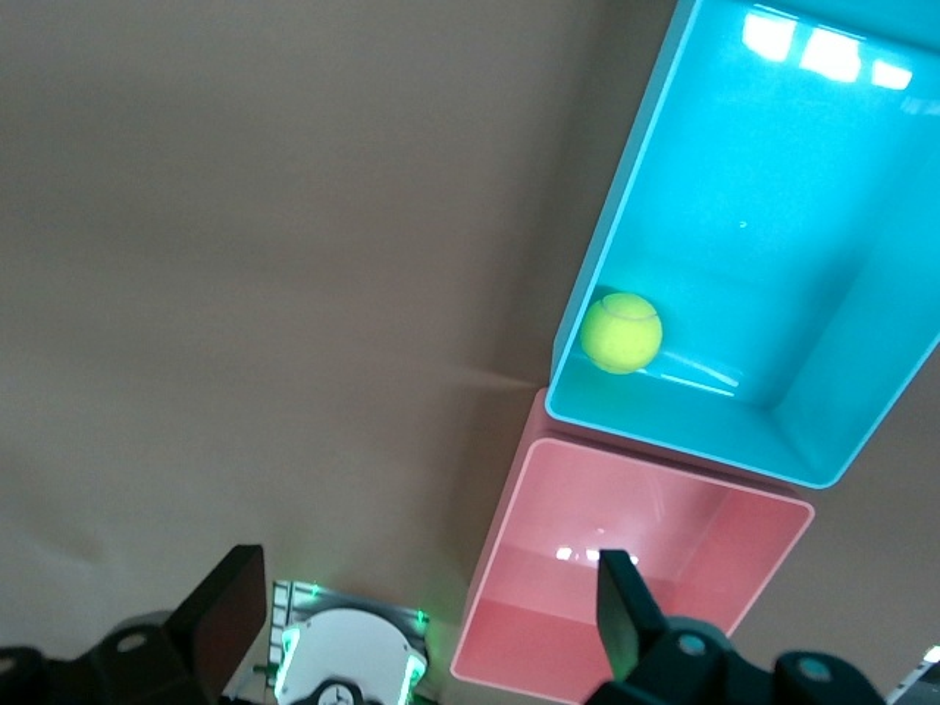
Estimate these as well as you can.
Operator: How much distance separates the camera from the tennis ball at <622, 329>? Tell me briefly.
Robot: The depth at the tennis ball at <622, 329> is 0.45 metres.
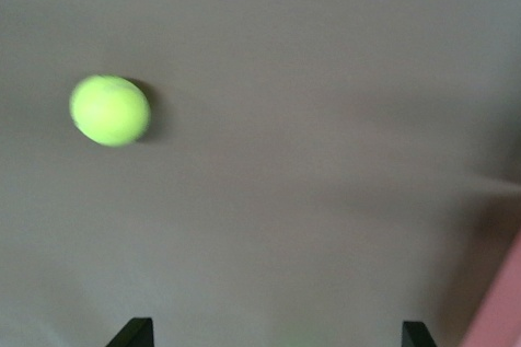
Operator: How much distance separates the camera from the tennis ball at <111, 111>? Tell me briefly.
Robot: The depth at the tennis ball at <111, 111> is 0.38 metres.
